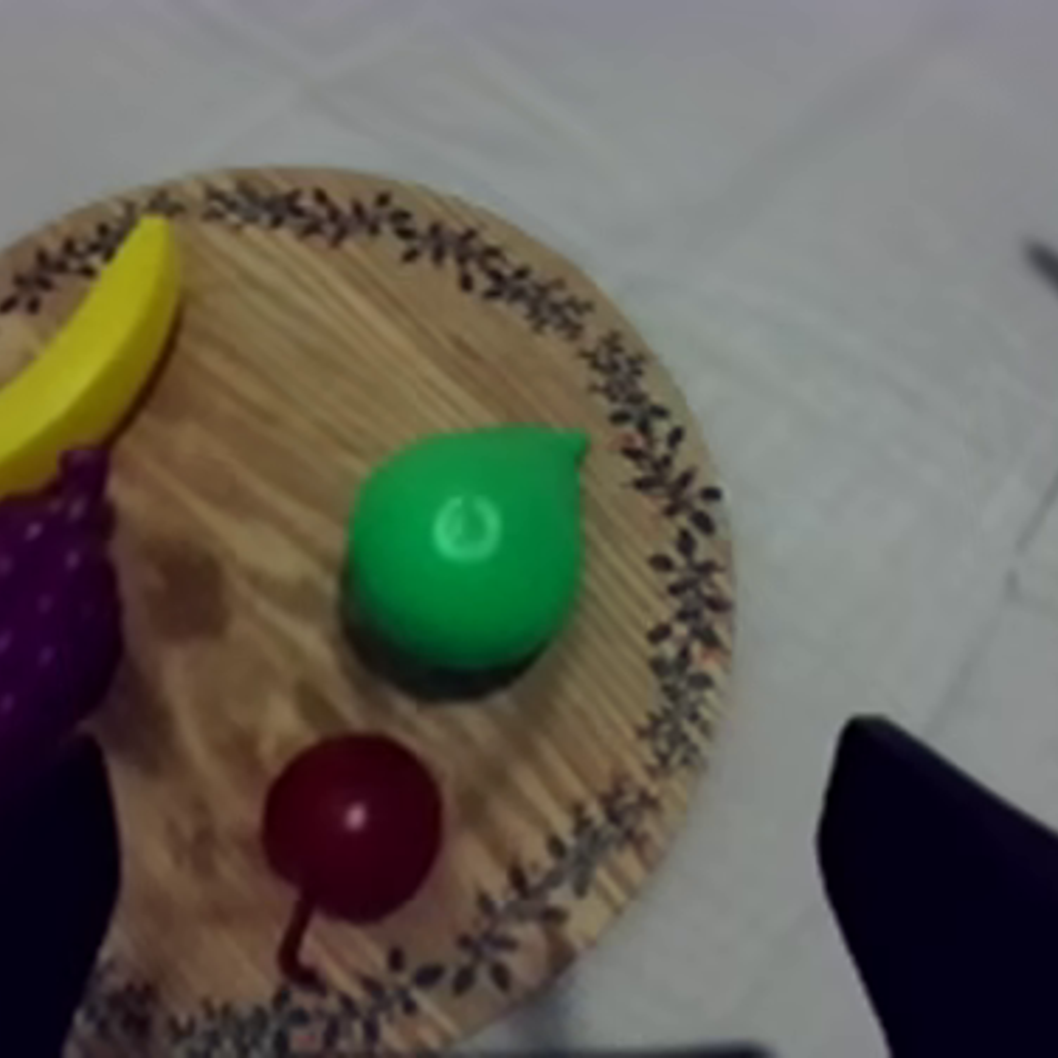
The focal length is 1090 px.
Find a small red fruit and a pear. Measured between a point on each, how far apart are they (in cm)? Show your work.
Small red fruit: at (353, 825), depth ≈ 28.2 cm
Pear: at (462, 550), depth ≈ 29.8 cm
Difference in the image plane ≈ 7.9 cm
Depth difference = 29.8 − 28.2 = 1.6 cm
Total distance = √(difference in the image plane² + depth difference²) = √(7.9² + 1.6²) = 8.1 cm
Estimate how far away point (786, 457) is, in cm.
38.7
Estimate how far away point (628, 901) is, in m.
0.32
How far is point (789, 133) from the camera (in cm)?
46.0
